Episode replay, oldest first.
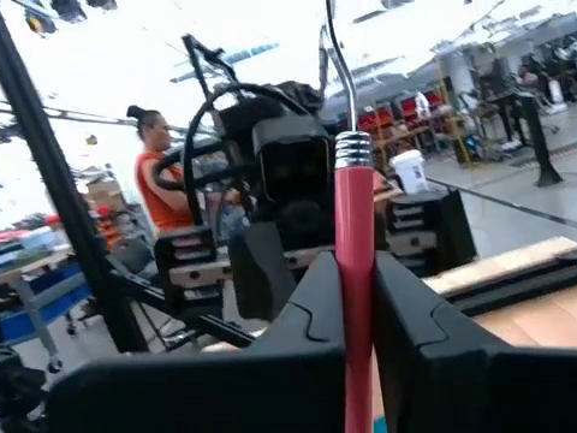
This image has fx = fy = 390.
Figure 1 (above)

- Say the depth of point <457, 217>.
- 2.63 m
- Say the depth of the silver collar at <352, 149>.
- 0.10 m
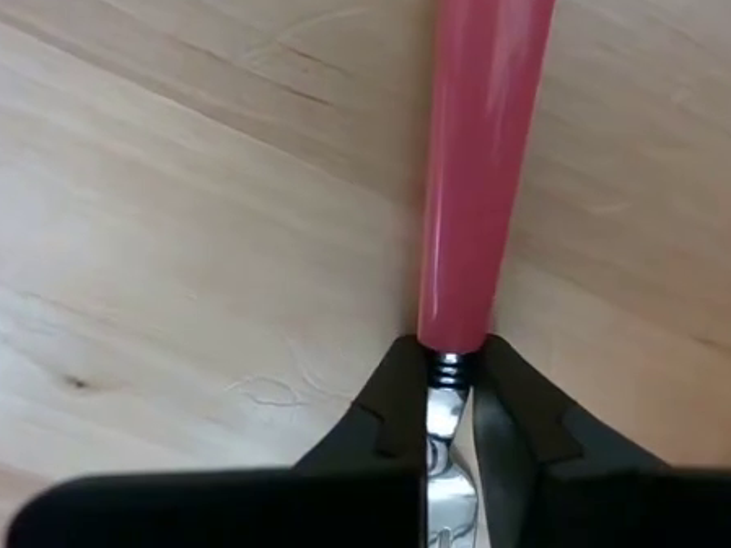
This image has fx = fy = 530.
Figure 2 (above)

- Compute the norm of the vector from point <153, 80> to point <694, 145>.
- 0.10 m
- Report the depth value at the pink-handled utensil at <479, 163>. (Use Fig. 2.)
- 0.08 m
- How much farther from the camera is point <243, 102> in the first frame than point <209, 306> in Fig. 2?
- 0.18 m
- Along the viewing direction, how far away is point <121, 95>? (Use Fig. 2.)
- 0.09 m
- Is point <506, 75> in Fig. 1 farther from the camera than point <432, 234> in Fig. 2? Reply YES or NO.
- YES
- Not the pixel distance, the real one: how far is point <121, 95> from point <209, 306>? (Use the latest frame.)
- 0.04 m
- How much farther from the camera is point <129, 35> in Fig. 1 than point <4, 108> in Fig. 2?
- 3.85 m
